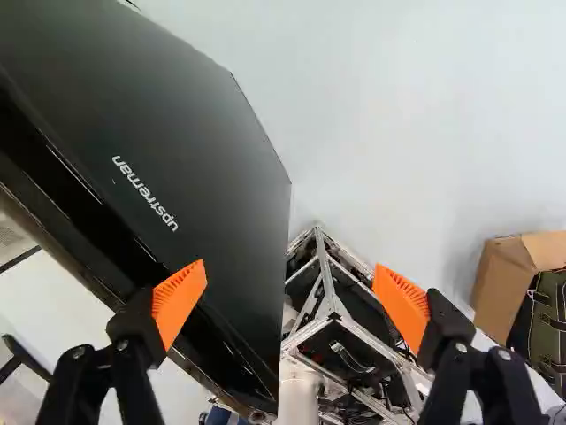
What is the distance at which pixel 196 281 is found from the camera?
162 mm

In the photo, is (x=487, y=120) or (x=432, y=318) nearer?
(x=432, y=318)

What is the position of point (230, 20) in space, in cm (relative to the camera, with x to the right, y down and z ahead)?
(-20.4, -67.4, 70.2)

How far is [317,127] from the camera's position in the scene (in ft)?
2.721

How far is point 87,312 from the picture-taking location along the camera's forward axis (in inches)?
49.79

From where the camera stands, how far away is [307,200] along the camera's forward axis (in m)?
0.956

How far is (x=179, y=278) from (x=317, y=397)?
61.4 cm

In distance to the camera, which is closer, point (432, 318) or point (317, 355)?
point (432, 318)

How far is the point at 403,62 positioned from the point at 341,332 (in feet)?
3.012

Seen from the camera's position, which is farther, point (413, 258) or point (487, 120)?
point (413, 258)

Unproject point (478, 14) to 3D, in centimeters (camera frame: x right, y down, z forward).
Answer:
(63.2, -69.6, 67.4)

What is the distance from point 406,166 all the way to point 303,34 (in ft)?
2.052

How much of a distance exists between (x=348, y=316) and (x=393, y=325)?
342 millimetres

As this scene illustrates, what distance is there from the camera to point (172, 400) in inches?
62.30

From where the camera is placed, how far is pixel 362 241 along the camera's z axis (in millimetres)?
1046

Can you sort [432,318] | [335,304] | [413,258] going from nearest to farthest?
[432,318] → [335,304] → [413,258]

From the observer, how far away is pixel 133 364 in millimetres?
94

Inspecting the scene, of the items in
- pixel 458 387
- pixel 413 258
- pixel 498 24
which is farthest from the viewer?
pixel 413 258

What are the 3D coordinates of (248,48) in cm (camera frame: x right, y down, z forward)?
(-14.9, -60.2, 73.2)

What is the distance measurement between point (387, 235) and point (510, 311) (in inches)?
24.39

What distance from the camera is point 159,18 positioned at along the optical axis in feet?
2.287

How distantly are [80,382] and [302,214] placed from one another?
914 millimetres

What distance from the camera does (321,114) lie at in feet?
2.672
